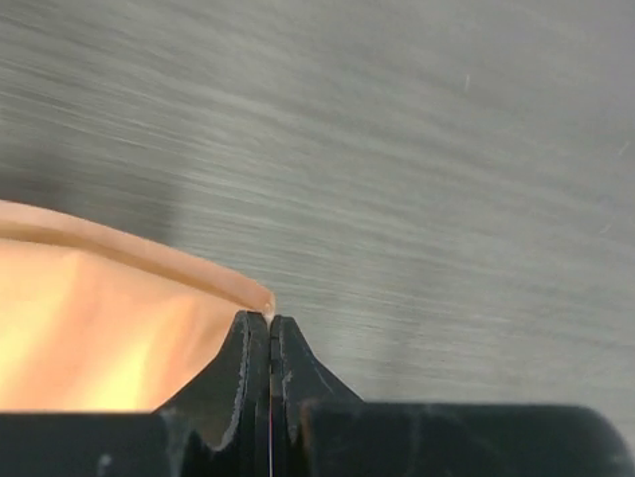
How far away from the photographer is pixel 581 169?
42.5 centimetres

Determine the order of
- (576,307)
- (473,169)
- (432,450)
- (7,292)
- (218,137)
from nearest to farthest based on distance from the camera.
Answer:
1. (432,450)
2. (7,292)
3. (218,137)
4. (473,169)
5. (576,307)

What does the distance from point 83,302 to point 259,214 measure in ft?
0.40

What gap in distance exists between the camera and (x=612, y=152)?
0.43 m

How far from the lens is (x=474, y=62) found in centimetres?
37.4

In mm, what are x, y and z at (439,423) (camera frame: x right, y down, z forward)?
(8, 12, 34)

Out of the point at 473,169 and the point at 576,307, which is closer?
the point at 473,169

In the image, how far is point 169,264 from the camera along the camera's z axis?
0.27 metres

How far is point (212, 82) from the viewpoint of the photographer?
0.31 meters

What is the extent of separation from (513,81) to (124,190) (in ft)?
0.92

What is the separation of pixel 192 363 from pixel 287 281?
98 mm

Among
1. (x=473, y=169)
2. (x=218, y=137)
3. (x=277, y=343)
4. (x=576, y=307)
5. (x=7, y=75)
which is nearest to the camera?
(x=277, y=343)

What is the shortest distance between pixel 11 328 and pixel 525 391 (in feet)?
1.25

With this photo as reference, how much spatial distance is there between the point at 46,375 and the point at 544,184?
0.36 meters

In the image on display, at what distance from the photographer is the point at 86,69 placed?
0.924 feet

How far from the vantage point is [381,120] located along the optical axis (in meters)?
0.35

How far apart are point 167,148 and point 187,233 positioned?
0.05m

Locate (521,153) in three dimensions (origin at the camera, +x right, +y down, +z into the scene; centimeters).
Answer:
(14.9, -6.2, 40.1)

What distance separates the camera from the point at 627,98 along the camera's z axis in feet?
1.42

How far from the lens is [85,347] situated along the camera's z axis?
0.842ft

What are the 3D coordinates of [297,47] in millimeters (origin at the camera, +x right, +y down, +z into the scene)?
(-13, -116, 325)

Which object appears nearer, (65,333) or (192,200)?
(65,333)

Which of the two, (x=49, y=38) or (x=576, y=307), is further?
(x=576, y=307)
